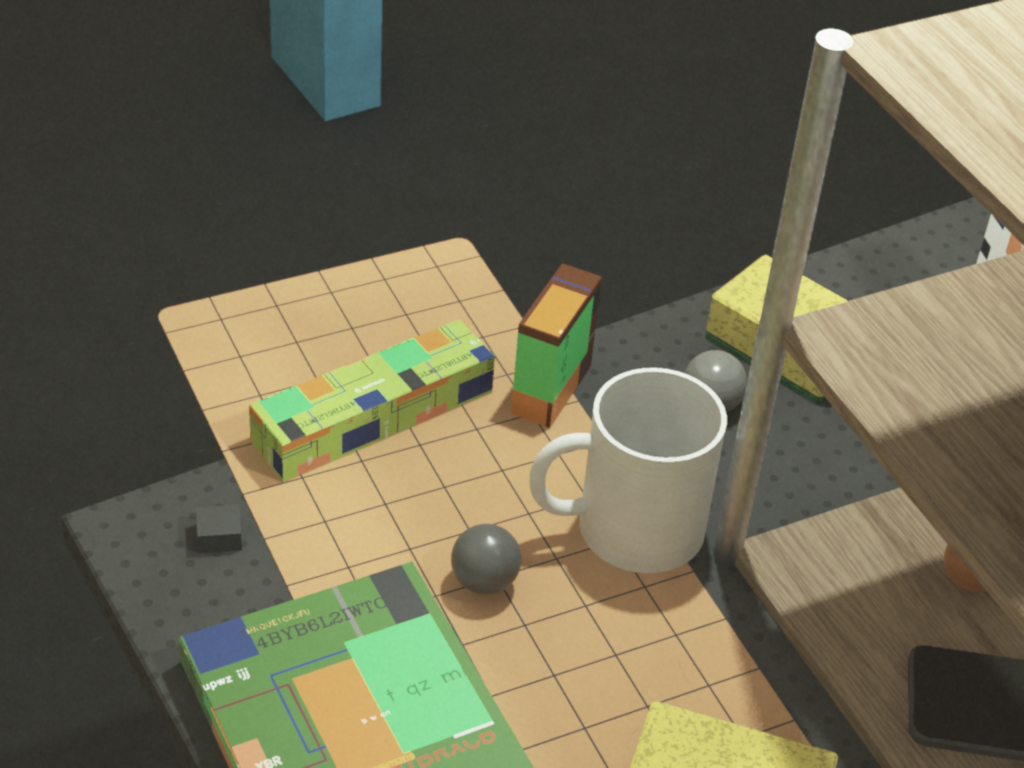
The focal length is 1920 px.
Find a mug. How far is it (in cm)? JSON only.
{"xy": [637, 489], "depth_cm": 113.9}
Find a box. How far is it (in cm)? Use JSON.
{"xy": [555, 345], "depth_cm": 122.5}
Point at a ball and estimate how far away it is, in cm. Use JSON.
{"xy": [720, 376], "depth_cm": 126.6}
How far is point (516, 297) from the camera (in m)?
2.399
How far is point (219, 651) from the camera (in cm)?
109.5
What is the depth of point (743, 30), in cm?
287.4
